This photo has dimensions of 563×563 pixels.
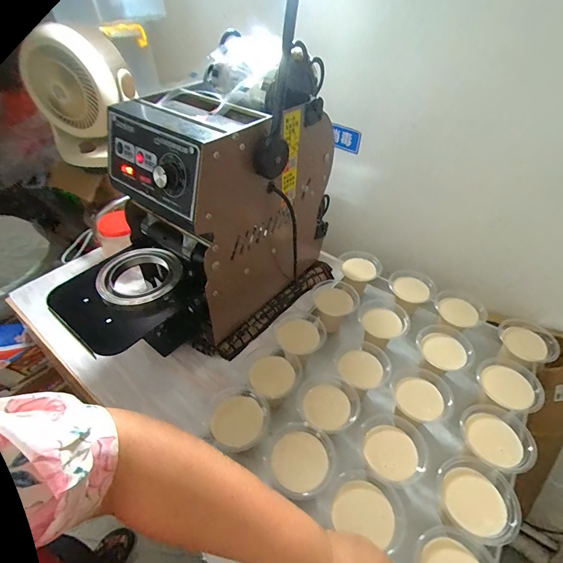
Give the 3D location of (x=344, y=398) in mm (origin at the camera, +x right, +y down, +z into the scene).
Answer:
(97, 181, 531)

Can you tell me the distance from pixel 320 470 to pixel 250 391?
14.3cm

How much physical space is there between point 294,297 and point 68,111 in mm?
611

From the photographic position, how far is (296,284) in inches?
30.48

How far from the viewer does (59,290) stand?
52.5 centimetres

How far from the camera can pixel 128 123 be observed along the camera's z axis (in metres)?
0.48

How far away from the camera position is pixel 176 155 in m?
0.45

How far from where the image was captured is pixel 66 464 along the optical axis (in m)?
0.23

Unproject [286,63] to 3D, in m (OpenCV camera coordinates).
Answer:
(0.006, -0.284, 0.449)

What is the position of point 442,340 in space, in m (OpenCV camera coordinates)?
(0.283, 0.103, 0.608)

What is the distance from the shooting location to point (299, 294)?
2.585 feet

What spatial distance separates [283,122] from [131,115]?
0.21m

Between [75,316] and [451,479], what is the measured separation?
570 millimetres

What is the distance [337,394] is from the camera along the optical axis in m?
0.54

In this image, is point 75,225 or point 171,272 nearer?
point 171,272

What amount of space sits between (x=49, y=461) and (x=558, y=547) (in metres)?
1.37

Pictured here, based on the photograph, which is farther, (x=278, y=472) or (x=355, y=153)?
(x=355, y=153)

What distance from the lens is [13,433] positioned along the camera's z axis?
230 mm

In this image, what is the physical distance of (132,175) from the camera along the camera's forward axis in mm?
502

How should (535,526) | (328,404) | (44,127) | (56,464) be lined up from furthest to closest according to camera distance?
(535,526), (44,127), (328,404), (56,464)

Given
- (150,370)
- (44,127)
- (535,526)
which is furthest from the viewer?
(535,526)

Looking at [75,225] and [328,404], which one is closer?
[328,404]

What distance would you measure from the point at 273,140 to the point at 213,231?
0.16 m
